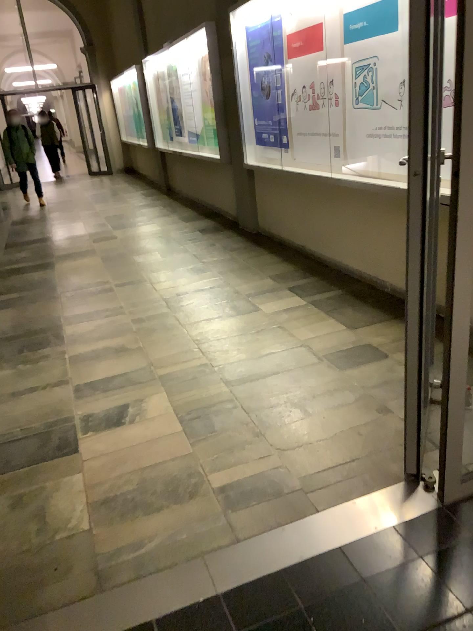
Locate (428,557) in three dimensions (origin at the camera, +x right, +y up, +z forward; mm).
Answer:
(589, -757, 1596)

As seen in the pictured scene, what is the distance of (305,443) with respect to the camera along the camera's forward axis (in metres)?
2.20

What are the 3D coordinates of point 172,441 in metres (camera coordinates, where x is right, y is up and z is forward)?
(-0.28, -0.59, 2.33)

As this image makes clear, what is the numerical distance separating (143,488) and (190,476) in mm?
188

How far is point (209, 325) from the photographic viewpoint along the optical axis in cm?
352

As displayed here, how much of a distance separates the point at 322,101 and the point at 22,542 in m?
3.49

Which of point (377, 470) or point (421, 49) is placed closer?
point (421, 49)

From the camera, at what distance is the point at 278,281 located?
4.28m

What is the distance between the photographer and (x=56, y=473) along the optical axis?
7.21 feet

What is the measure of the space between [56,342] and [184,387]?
1.23 meters

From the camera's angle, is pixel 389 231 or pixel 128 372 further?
pixel 389 231

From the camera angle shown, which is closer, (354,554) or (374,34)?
(354,554)

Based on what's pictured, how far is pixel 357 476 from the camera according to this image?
1.98 metres

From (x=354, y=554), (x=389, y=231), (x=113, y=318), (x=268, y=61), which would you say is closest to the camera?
(x=354, y=554)

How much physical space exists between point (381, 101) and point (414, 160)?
5.17ft

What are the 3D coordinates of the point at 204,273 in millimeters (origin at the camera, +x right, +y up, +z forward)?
(-275, 311, 4652)

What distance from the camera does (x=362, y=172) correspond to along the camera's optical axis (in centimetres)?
358

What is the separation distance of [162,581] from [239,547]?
262 mm

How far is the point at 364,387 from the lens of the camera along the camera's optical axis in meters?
2.56

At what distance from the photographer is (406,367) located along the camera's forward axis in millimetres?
2086

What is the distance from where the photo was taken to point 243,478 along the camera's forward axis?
203cm

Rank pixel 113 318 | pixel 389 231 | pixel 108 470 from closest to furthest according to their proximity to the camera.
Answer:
pixel 108 470, pixel 389 231, pixel 113 318

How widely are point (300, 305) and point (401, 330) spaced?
842mm
